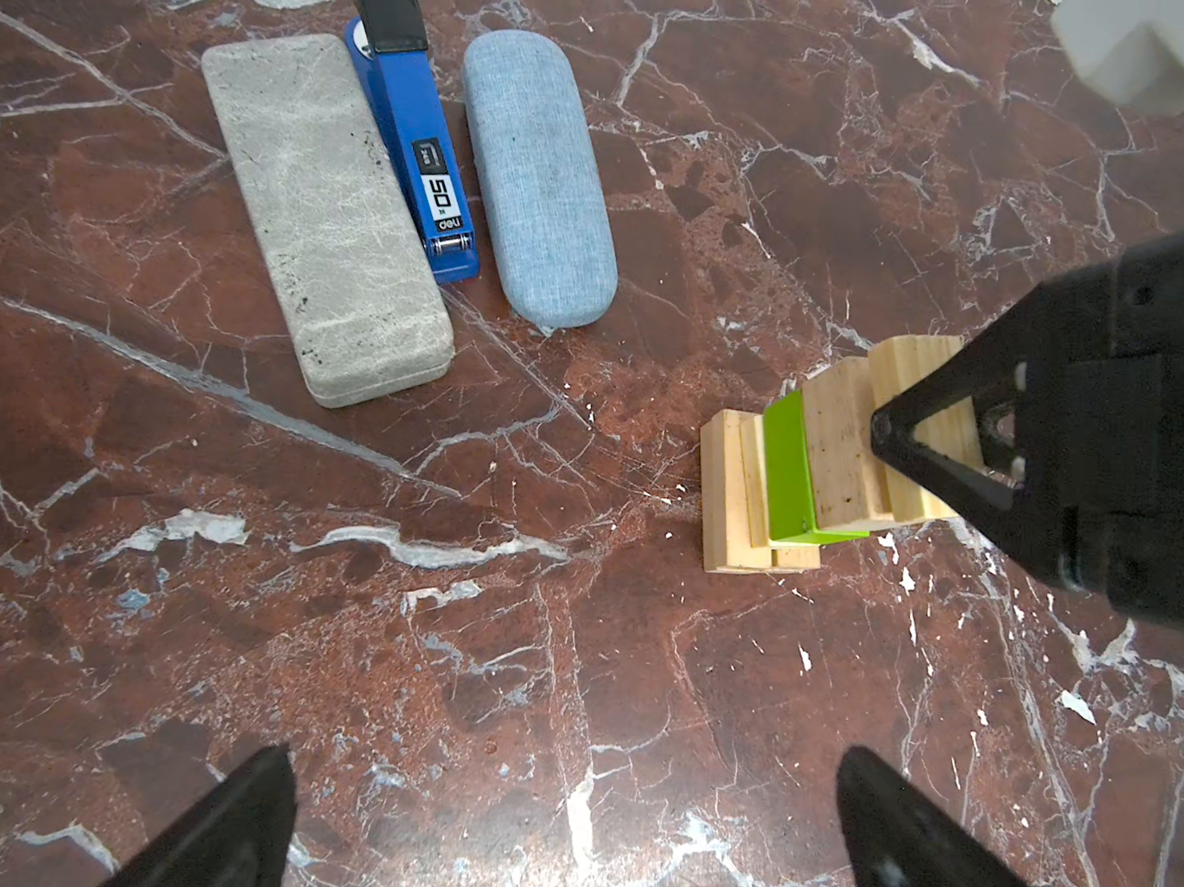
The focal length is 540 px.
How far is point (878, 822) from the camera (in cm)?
8.2
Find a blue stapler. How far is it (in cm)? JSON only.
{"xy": [417, 166], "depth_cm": 25.0}
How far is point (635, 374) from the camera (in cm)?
30.2
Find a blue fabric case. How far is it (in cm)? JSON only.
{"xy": [536, 174], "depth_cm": 26.8}
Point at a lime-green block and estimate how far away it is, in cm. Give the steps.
Pixel: (790, 472)
Edge pixels: (762, 416), (823, 543)
Span in pixels = √((823 − 762)² + (543 − 416)²) = 141 px
True span ≈ 6.3 cm
Depth = focal length × true span ÷ span in pixels = 540 × 6.3 ÷ 141 = 24.1 cm
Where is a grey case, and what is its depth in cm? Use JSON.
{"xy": [321, 216], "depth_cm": 24.0}
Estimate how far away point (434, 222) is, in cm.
25.3
